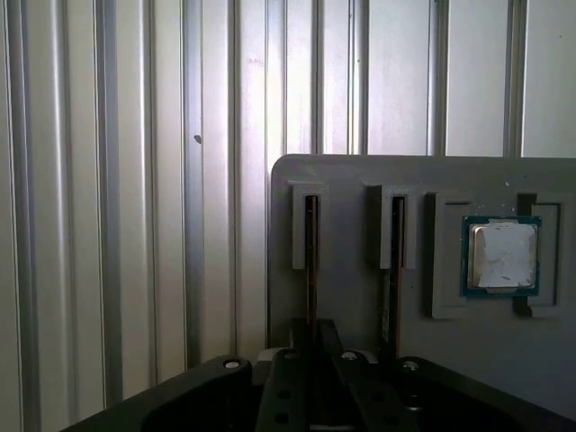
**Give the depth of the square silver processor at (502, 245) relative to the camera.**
Its depth is about 0.158 meters.

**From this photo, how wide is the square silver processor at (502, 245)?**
I'd put it at 0.032 meters.

